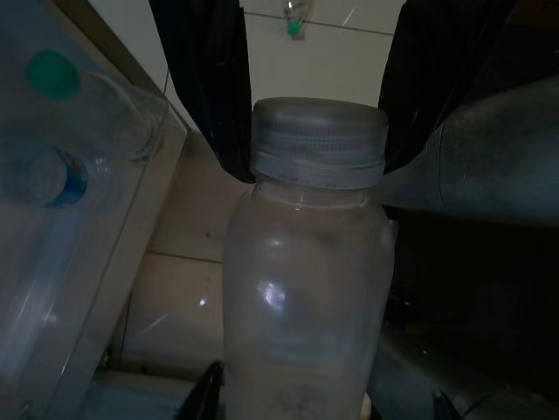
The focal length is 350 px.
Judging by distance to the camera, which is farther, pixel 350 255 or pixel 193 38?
pixel 350 255

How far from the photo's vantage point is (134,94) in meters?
0.341

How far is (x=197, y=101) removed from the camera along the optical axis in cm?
7.3

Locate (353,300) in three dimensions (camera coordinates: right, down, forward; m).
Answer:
(0.021, 0.025, 0.101)

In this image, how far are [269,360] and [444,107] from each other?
0.089 meters

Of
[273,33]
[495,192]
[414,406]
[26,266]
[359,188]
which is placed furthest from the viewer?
[273,33]

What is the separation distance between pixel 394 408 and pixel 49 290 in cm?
39.9

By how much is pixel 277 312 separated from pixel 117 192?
1.121 feet

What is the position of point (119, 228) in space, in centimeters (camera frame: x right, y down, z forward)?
(-17.9, 1.5, 37.9)

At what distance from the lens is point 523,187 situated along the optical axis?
0.705 ft

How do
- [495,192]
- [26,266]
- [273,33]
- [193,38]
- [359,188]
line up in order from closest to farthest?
[193,38] < [359,188] < [495,192] < [26,266] < [273,33]

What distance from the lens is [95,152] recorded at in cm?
34.5

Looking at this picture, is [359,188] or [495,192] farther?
[495,192]

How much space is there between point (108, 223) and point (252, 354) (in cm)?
33.8

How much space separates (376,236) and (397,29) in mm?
54

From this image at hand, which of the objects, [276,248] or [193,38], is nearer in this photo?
[193,38]

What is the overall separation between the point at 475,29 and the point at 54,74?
10.57 inches

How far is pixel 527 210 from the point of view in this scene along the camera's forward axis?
0.720 feet

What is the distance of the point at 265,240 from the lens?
0.309 feet

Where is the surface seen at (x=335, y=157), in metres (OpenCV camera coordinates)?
(0.013, -0.014, 0.080)

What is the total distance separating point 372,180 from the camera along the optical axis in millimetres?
89

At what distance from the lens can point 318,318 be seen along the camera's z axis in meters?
0.101

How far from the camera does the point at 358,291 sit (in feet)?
0.329
